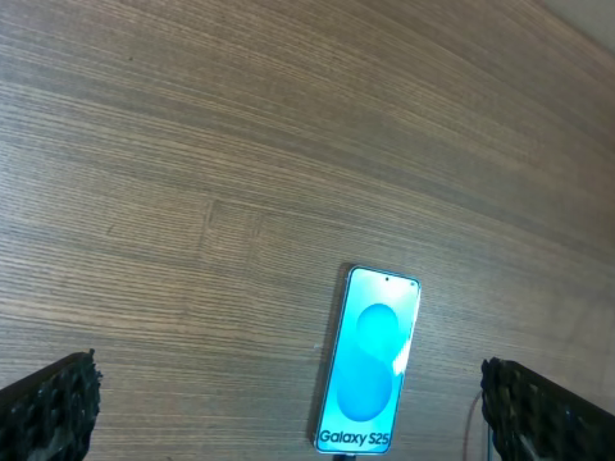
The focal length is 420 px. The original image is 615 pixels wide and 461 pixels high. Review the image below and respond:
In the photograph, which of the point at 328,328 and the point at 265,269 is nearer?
the point at 265,269

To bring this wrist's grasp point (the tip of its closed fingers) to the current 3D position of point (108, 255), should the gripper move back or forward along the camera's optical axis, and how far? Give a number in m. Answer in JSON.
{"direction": "forward", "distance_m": 0.168}

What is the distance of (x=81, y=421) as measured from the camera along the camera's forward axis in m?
0.088

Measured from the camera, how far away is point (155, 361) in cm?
27.4

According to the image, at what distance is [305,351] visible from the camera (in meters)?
0.320

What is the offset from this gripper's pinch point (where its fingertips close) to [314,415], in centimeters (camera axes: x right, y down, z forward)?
(0.8, 11.1, 22.8)

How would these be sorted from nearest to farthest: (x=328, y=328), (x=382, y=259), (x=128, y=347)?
(x=128, y=347) → (x=328, y=328) → (x=382, y=259)

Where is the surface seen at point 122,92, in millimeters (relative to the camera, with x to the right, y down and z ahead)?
(-121, -90, 268)

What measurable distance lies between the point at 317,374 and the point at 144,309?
0.461ft

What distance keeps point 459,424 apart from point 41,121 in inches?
16.31

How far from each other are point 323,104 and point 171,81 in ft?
0.382

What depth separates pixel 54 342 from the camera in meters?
0.250

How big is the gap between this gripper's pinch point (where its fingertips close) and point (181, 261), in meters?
0.206

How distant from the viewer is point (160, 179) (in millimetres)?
278

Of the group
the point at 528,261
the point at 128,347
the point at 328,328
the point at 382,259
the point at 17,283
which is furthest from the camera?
the point at 528,261

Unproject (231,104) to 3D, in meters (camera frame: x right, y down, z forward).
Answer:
(-0.055, -0.091, 0.298)

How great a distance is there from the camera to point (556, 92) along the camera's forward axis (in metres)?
0.447

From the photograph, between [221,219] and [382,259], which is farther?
[382,259]

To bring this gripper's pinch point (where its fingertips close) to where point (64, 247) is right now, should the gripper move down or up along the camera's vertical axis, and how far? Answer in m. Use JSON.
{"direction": "up", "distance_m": 0.023}

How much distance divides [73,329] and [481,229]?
349 millimetres

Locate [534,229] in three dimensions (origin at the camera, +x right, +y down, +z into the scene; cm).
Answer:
(23.4, -0.1, 43.0)

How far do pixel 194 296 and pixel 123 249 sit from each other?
0.056 meters

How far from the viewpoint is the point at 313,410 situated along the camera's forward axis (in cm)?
32.3

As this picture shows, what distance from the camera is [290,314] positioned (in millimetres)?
315

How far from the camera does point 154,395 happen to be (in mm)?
274

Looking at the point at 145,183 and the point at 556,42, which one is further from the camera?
the point at 556,42

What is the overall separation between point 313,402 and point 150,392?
0.123 m
